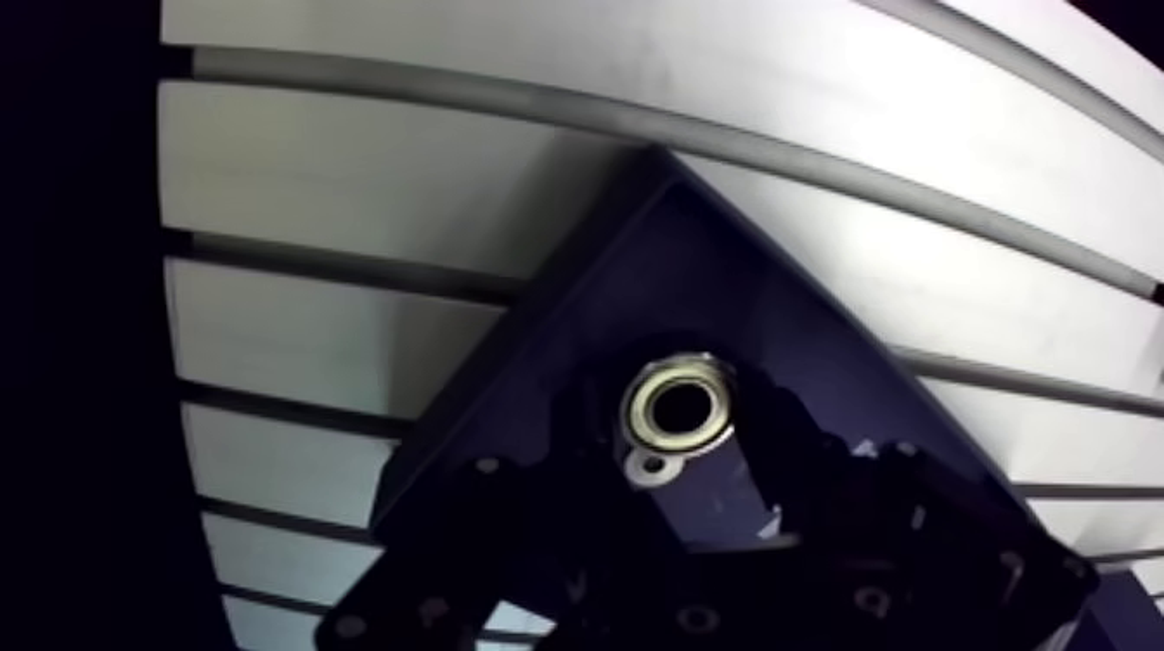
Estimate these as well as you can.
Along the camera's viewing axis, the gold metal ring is 17.2 centimetres out.
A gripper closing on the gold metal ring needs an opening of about 2.9 centimetres.
